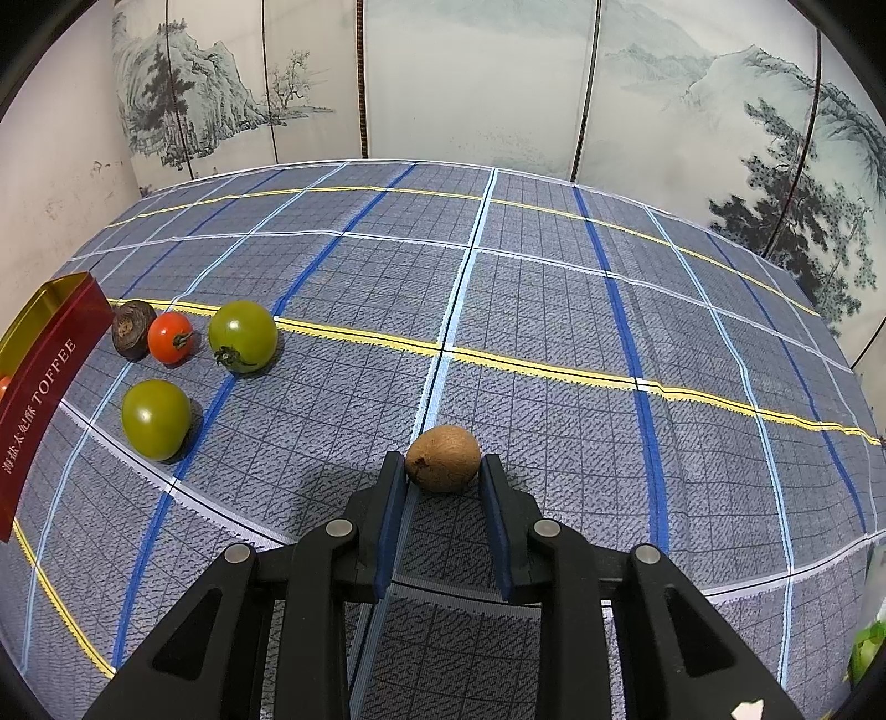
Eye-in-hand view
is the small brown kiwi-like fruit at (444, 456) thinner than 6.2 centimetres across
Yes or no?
yes

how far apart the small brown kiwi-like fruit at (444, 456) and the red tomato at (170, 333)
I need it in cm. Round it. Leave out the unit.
16

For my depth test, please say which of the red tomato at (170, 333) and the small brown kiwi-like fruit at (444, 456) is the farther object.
red tomato

